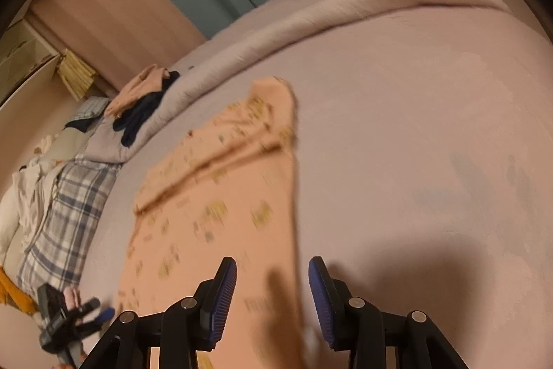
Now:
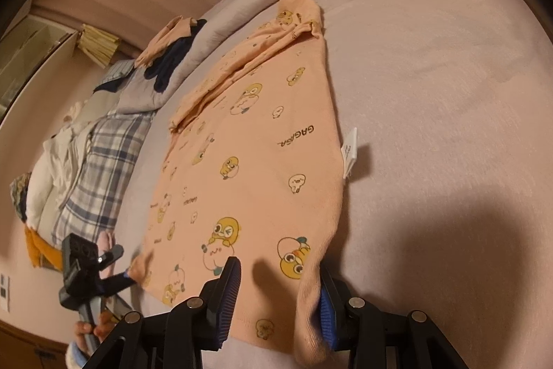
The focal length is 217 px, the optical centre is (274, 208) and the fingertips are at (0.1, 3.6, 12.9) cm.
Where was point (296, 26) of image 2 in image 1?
[266, 132]
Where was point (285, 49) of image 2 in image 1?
[252, 160]
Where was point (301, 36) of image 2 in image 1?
[270, 149]
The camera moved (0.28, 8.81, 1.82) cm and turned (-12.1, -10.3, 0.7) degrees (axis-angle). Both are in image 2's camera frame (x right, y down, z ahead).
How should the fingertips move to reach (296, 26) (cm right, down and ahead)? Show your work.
In image 1: (266, 132)
Lens distortion: too large to triangulate
Depth ~ 19.3 cm
Right of the camera ~ 2.7 cm
Down from the camera ~ -22.1 cm
From the fingertips = (right, down, depth) - fingertips = (2.7, -22.1, 19.3) - (0.1, 3.6, 12.9) = (2.6, -25.7, 6.4) cm
Would closing now pinch that exact spot? no
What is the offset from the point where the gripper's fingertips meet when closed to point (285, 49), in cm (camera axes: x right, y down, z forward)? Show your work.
In image 1: (252, 160)
Lens distortion: too large to triangulate
Depth ~ 21.5 cm
Right of the camera ~ 1.3 cm
Down from the camera ~ -19.8 cm
From the fingertips = (right, down, depth) - fingertips = (1.3, -19.8, 21.5) - (0.1, 3.6, 12.9) = (1.2, -23.4, 8.6) cm
Would closing now pinch that exact spot? no
